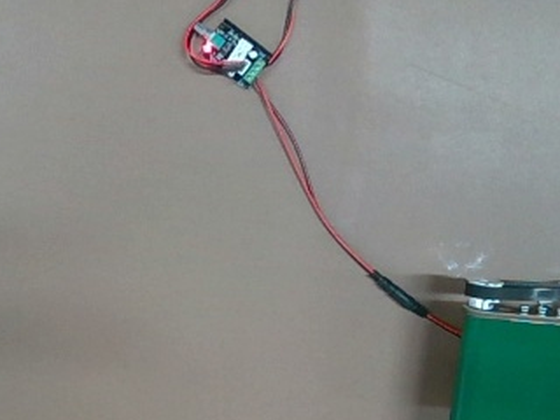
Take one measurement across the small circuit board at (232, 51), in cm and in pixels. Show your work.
Physical size: about 4.9 cm
Edge pixels: (211, 35), (259, 72)
Size in the image = sqrt((259 - 211)^2 + (72 - 35)^2) = 61 px
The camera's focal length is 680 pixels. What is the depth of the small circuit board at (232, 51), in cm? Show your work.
Distance from the camera = focal length * physical size / size in the image = 680 * 4.9 / 61 = 54.6 cm
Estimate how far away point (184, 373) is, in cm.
59.9
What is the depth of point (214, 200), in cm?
57.7
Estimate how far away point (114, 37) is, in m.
0.558
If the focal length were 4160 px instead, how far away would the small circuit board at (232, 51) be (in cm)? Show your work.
Distance from the camera = focal length * physical size / size in the image = 4160 * 4.9 / 61 = 334.2 cm
